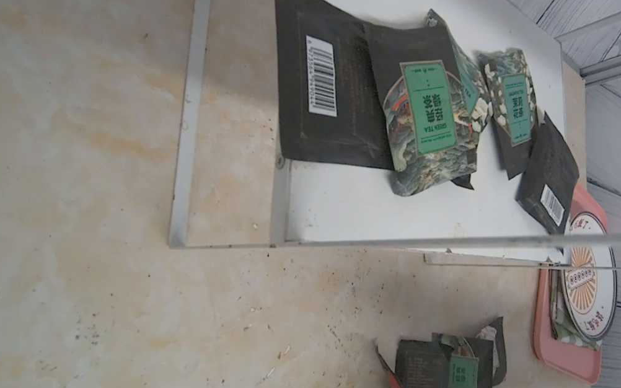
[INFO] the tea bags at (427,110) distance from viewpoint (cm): 23
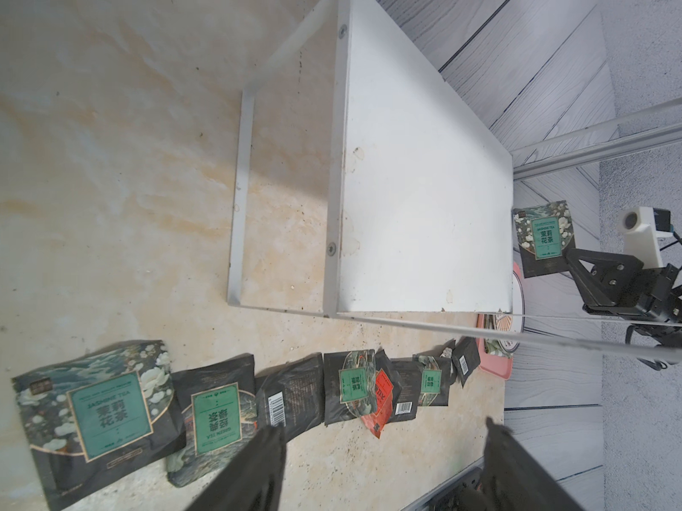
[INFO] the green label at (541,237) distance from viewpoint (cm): 34
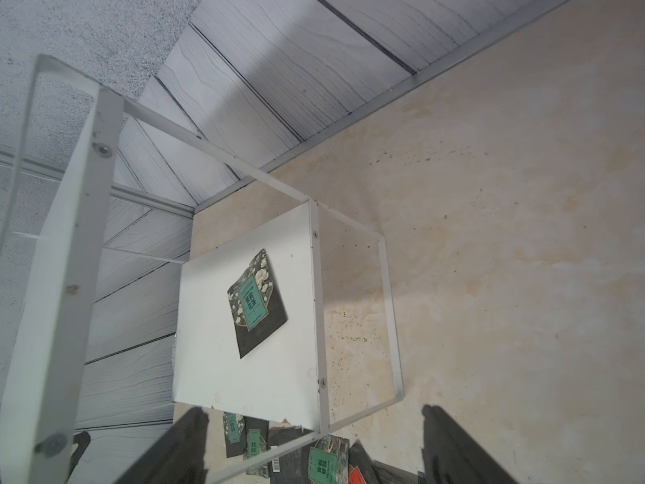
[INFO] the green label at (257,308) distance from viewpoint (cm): 29
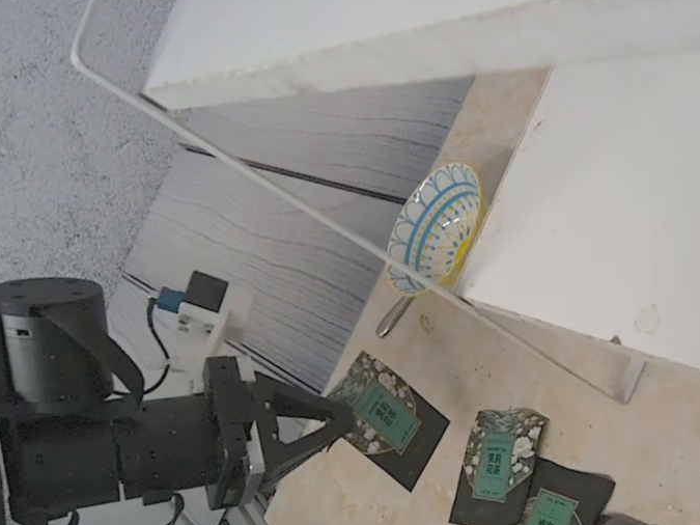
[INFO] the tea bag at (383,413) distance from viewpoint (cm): 50
